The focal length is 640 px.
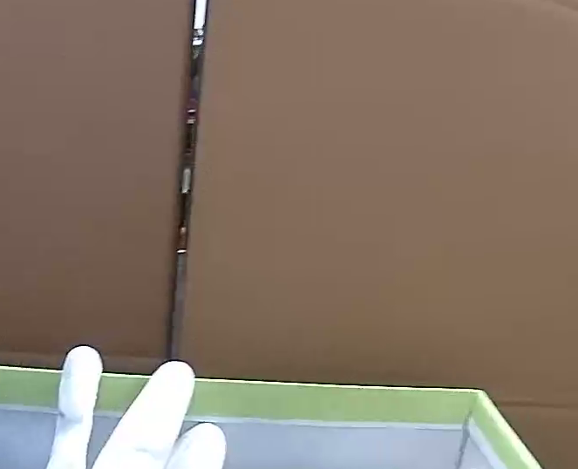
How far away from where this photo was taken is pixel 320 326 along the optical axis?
0.310 metres

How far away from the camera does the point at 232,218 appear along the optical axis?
29.5cm

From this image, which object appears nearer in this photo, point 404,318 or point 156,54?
point 156,54

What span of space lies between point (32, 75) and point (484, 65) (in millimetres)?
211

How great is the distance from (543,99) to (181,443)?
0.240 metres

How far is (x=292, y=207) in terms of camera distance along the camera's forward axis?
11.75 inches

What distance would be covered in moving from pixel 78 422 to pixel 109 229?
9.3cm

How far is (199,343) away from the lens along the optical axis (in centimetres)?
30.2

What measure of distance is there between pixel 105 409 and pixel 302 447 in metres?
0.089

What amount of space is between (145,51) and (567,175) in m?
0.216

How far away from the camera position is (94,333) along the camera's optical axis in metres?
0.298

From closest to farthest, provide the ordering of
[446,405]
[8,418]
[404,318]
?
[8,418]
[446,405]
[404,318]

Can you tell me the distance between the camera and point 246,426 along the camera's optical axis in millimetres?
274

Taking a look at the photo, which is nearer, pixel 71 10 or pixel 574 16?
pixel 71 10

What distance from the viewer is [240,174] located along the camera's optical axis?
0.959 feet

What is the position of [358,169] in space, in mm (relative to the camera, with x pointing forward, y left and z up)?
(300, -32, 30)

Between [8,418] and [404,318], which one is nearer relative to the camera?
[8,418]

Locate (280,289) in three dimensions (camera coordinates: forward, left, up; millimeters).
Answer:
(304, 4, -26)

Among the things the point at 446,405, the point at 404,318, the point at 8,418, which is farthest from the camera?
the point at 404,318

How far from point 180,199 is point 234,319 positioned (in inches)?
2.43

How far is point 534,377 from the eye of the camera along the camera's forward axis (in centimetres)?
33.5

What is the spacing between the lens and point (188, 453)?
0.251 m

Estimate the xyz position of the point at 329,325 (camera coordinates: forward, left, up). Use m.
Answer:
(0.311, -0.020, -0.043)
